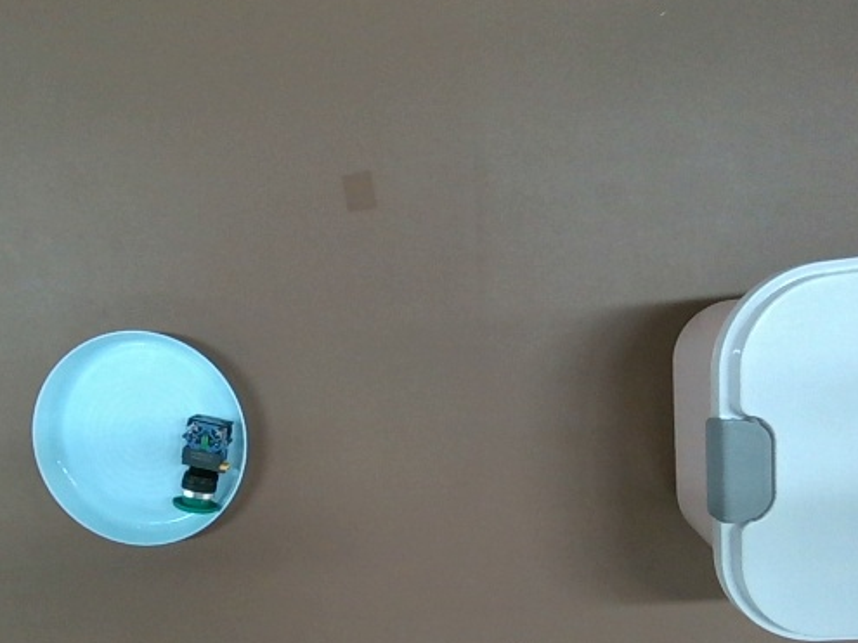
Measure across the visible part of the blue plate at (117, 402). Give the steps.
True size ≈ 18.4 cm
Opposite edges: (139, 331), (139, 545)
Size in pixels = 545 − 331 = 214 px
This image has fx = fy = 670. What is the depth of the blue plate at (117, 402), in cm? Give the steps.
Depth = focal length × true size / size in pixels = 670 × 18.4 / 214 = 57.6 cm
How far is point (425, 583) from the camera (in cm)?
59.1
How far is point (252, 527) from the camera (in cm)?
59.2
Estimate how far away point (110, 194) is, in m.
0.56
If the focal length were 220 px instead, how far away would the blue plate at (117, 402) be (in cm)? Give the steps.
Depth = focal length × true size / size in pixels = 220 × 18.4 / 214 = 18.9 cm
